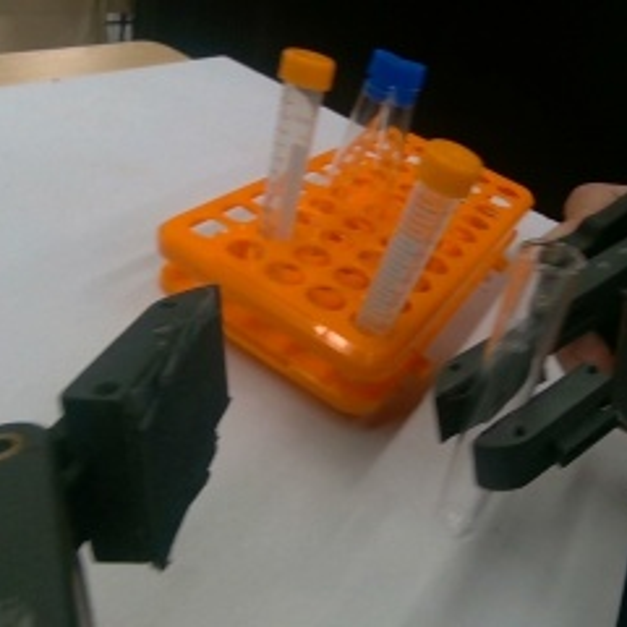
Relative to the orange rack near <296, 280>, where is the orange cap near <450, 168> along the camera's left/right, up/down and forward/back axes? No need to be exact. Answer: 59 millimetres right, then 33 millimetres up, then 71 millimetres back.
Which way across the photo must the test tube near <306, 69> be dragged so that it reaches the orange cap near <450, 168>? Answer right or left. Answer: Right.
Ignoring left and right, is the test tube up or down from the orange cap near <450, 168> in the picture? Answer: Up.
